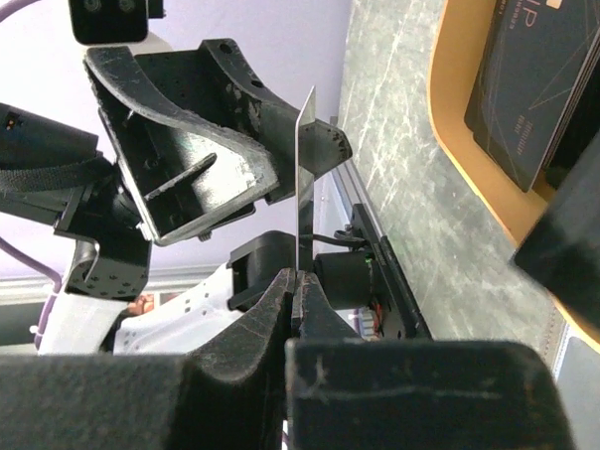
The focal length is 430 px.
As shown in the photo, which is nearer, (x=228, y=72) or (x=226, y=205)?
(x=226, y=205)

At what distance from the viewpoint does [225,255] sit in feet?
2.612

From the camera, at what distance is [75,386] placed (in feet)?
0.106

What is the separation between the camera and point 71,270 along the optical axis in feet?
1.086

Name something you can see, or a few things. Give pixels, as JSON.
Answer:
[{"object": "held card", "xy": [302, 183]}]

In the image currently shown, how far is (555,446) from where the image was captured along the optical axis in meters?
0.028

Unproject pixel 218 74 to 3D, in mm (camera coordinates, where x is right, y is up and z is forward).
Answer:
(-45, 84, 241)

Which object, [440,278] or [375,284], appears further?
[375,284]

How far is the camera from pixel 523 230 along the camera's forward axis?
6.71 inches

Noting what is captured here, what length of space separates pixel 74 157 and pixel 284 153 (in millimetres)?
148

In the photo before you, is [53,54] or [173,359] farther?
[53,54]

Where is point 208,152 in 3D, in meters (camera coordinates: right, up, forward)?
(-0.039, 0.031, 0.187)

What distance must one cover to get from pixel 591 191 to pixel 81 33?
0.250 meters

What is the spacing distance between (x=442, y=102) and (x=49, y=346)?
1.287 feet

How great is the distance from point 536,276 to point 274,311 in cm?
10.1

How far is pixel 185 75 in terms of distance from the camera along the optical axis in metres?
0.242

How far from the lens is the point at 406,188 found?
0.388 metres

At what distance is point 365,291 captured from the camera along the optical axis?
1.453 feet
